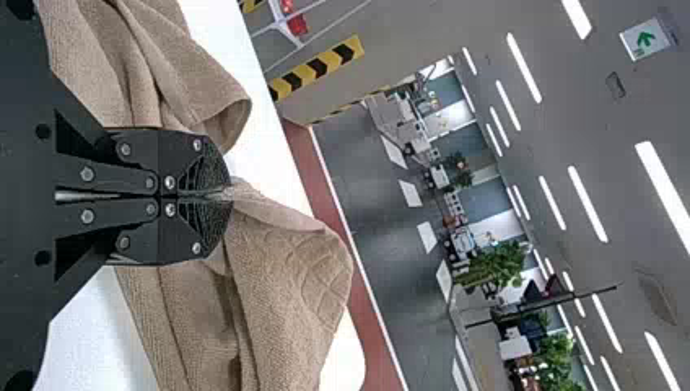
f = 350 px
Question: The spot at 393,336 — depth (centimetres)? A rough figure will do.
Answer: 315 centimetres

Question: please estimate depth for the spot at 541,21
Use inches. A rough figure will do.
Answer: 177 inches

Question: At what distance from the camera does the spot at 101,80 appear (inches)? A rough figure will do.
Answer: 10 inches

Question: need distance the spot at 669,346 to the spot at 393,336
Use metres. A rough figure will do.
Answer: 4.14 metres

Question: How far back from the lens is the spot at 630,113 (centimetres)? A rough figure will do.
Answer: 331 centimetres

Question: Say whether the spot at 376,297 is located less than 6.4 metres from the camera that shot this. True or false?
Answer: true

